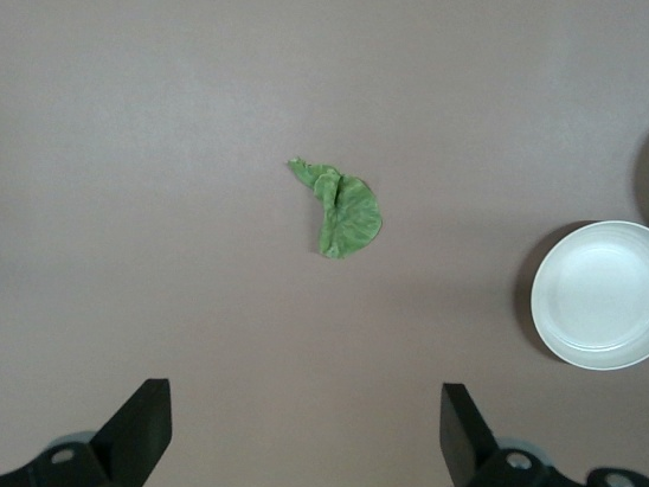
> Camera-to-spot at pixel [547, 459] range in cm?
64.8 cm
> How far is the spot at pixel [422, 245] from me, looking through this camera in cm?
60.7 cm
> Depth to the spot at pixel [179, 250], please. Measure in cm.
62.5 cm
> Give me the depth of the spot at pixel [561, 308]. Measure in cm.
60.1 cm
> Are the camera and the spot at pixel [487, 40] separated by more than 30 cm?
Yes
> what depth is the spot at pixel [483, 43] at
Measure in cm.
56.1 cm
